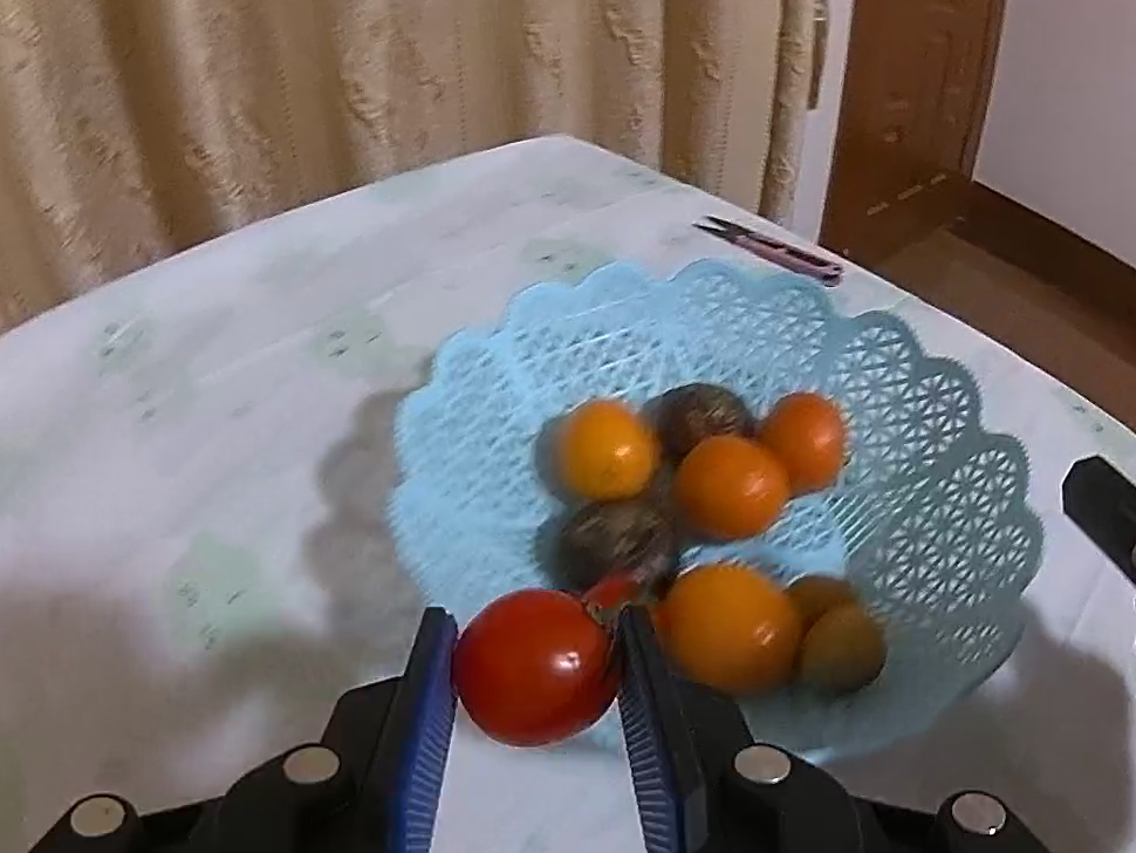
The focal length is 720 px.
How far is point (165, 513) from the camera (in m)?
0.277
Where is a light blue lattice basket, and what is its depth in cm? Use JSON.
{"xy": [930, 524], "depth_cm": 23.3}
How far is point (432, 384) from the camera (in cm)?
24.8
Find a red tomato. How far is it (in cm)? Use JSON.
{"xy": [533, 677], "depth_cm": 10.8}
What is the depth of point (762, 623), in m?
0.197
